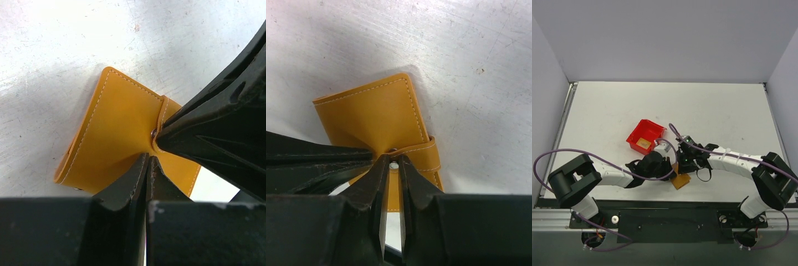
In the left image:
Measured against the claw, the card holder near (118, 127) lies left.
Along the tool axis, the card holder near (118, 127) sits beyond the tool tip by 0.9 cm.
